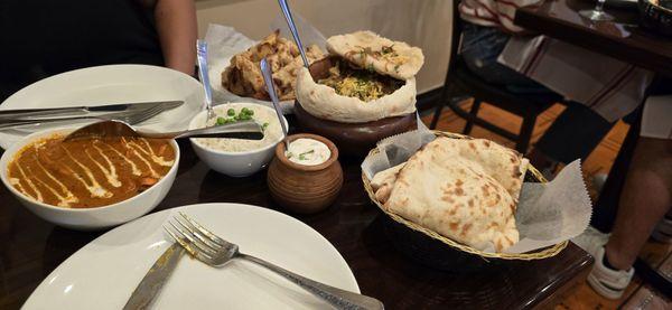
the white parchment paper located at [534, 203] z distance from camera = 601 mm
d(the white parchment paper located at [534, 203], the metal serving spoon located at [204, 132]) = 371 mm
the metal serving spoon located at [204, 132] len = 205 mm
